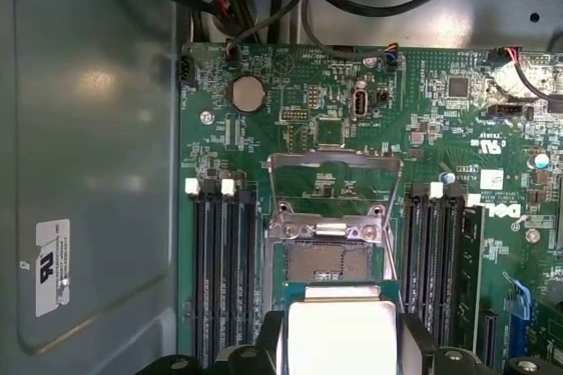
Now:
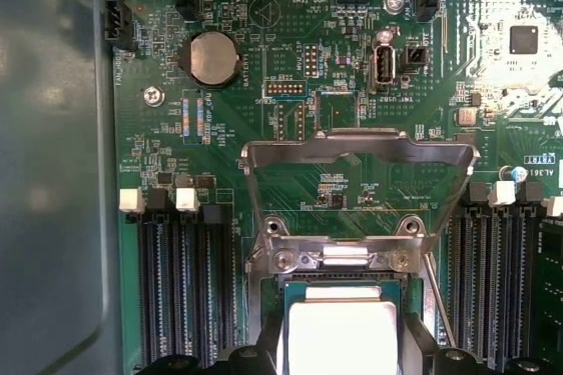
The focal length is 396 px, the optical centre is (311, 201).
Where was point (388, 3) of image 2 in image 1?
[366, 60]
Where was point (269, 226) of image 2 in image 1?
[281, 207]
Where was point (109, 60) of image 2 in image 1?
[178, 92]
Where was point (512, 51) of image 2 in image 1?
[449, 94]
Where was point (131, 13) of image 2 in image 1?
[194, 61]
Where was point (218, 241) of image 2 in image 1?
[246, 216]
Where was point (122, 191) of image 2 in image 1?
[187, 180]
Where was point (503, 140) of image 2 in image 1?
[442, 155]
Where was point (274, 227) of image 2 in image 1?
[284, 208]
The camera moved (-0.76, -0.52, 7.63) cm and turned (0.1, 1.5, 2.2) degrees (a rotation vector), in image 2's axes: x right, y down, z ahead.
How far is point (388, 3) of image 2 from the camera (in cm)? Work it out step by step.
Same point in image 1: (366, 60)
Lens distortion: small
With the camera's turn undone = (366, 60) rotated by (-0.1, -1.5, -2.2) degrees = (350, 59)
Parallax in y = 59 - 3 = 56 px
Pixels from centre = 59 - 201 = -142 px
Depth = (focal length * move down - pixels from centre * move ahead) / parallax = (396 * (-0.52) - (-142) * 7.63) / 56 = (-205.92 - (-1083.46)) / 56 = 877.54 / 56 = 15.7 cm
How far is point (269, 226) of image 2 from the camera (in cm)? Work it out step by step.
Same point in image 1: (281, 207)
Lens distortion: small
With the camera's turn undone = (281, 207) rotated by (-0.1, -1.5, -2.2) degrees = (271, 209)
Parallax in y = 209 - 226 = -17 px
Pixels from centre = 209 - 201 = 8 px
Depth = (focal length * move down - pixels from centre * move ahead) / parallax = (396 * (-0.52) - 8 * 7.63) / (-17) = (-205.92 - 61.04) / (-17) = -266.96 / (-17) = 15.7 cm
